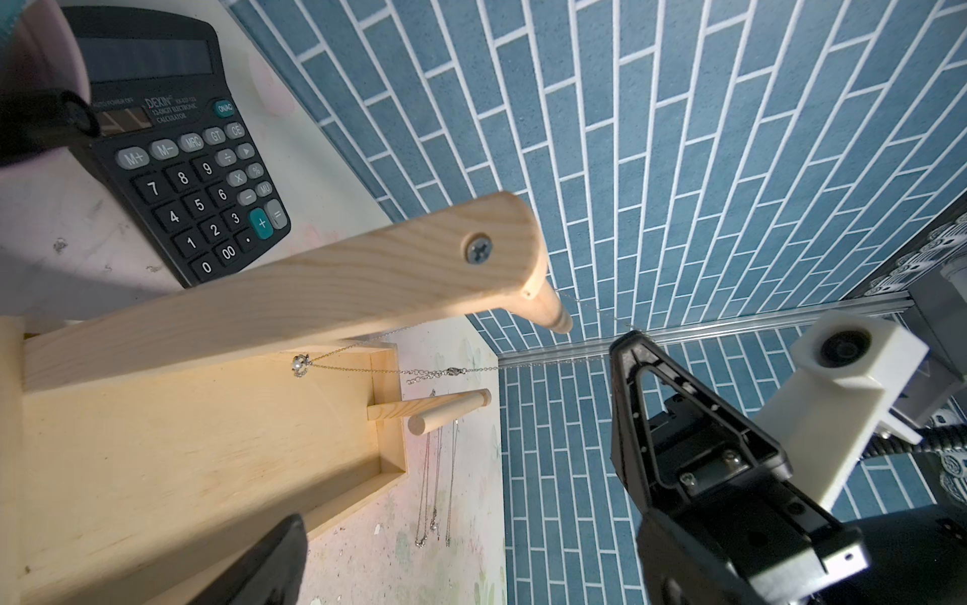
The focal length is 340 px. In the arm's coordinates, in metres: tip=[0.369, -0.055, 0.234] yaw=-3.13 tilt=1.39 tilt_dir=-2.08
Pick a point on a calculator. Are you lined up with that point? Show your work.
Calculator: at (184, 172)
Spot straight below the gripper: (44, 529)
Offset right in the picture ≈ -0.034 m, ignoring height (the point only appears right of the landing spot because of the viewpoint)
Offset up in the picture ≈ 0.193 m
Picture right, in the arm's axes = (cos(yaw), sin(yaw)) = (cos(-3.13), sin(-3.13)) = (-1.000, -0.012)
Picture up, in the arm's axes = (-sin(yaw), cos(yaw)) = (0.012, -1.000)
Move = offset right × picture right + offset up × picture up = -0.034 × (-1.000, -0.012) + 0.193 × (0.012, -1.000) = (0.036, -0.193) m
Goal = tip + move = (0.369, -0.055) + (0.036, -0.193) = (0.405, -0.248) m
Distance to move = √(0.036² + (-0.193)²) = 0.196 m
Lined up (within 0.02 m)? 0.196 ≥ 0.02, so no
